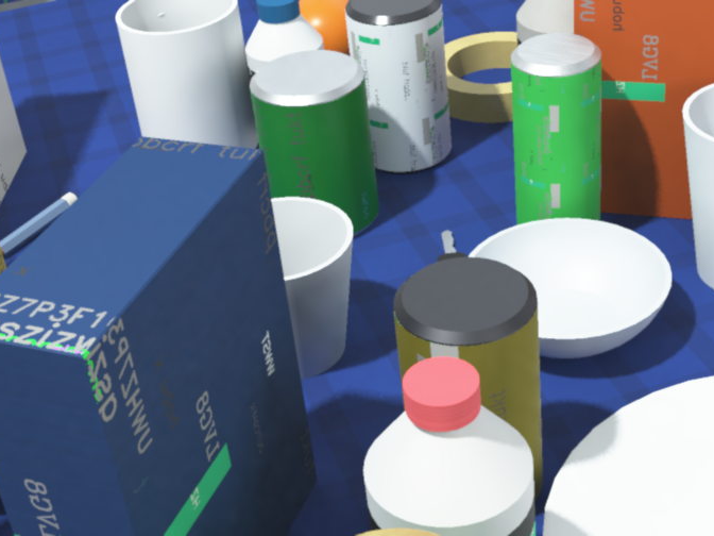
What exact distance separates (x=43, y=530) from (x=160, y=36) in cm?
45.6

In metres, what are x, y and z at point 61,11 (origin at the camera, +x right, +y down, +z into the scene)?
(-0.286, -0.248, 1.239)

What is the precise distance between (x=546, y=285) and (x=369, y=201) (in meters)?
0.140

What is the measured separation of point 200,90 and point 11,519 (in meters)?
0.454

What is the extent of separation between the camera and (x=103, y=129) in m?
1.024

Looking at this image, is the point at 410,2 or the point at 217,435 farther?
the point at 410,2

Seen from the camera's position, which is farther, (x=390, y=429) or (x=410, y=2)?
(x=410, y=2)

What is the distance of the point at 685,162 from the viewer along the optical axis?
81.0cm

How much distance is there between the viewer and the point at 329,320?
0.721m

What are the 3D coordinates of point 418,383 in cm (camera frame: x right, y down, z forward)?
(2.4, 4.5, 49.9)

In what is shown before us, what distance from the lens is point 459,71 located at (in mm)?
1032

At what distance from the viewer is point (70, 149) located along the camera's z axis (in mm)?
1002

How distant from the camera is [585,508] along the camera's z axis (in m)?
0.609

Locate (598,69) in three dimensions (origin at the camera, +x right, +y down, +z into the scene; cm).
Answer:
(14.1, -11.6, 74.9)

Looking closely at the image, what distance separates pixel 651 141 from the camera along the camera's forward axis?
2.655ft

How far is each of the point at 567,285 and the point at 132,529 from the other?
0.368 m

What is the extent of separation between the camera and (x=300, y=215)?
2.475 ft

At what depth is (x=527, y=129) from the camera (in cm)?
76.6

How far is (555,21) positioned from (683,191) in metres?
0.145

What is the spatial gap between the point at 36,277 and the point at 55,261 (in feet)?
0.038
